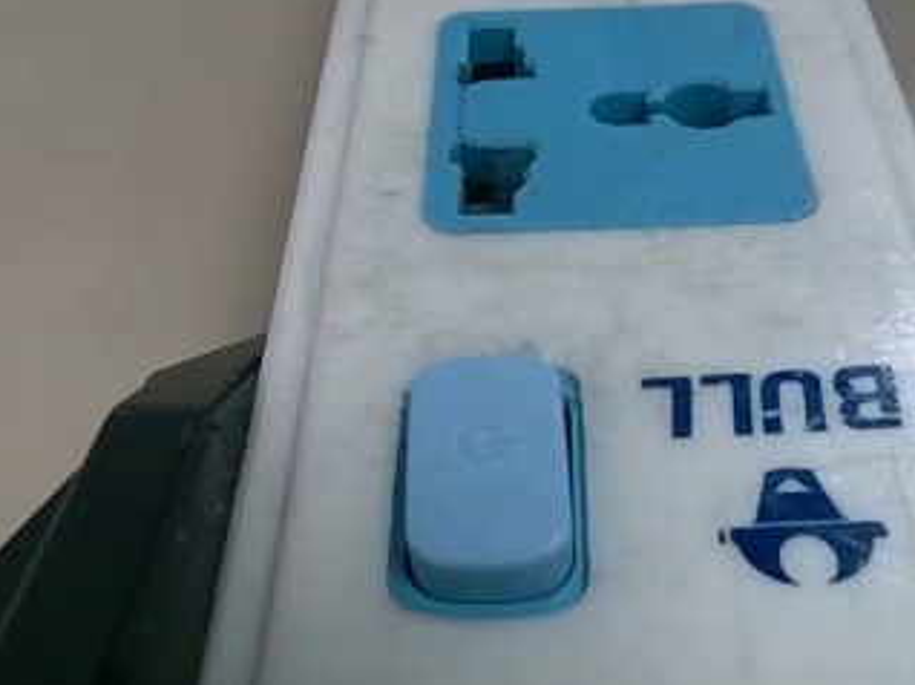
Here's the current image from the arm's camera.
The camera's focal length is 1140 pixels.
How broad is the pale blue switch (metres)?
0.010 m.

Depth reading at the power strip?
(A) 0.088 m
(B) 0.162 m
A

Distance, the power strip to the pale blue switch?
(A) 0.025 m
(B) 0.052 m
A

